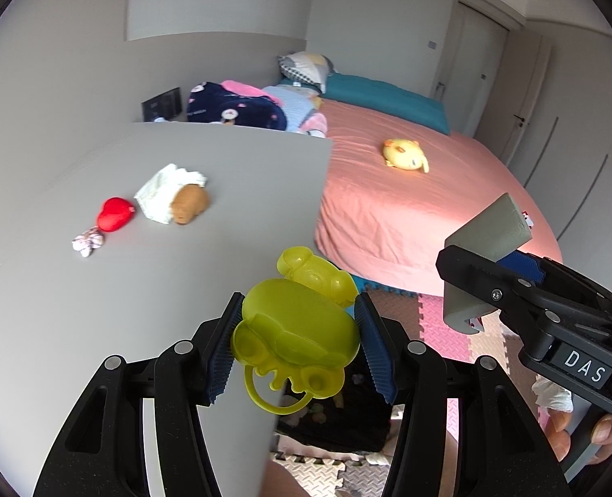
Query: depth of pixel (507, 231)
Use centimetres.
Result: 9.6 centimeters
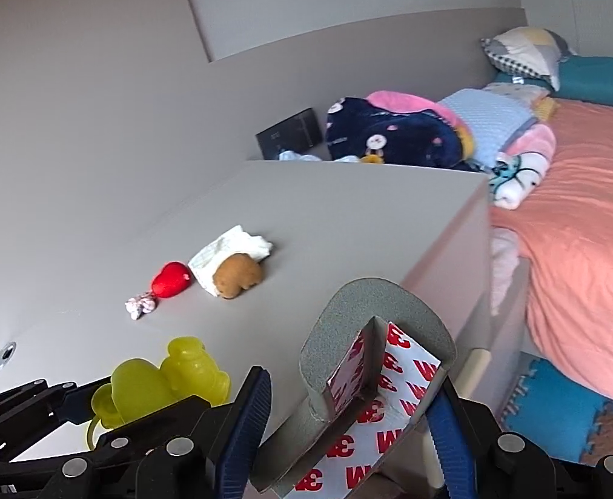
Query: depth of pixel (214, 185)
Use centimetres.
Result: 67.2 centimeters
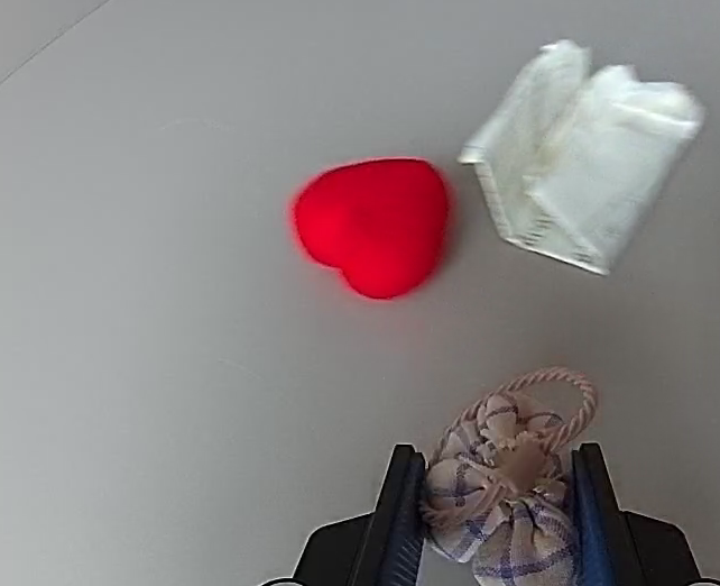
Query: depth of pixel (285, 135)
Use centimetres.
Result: 25.7 centimeters
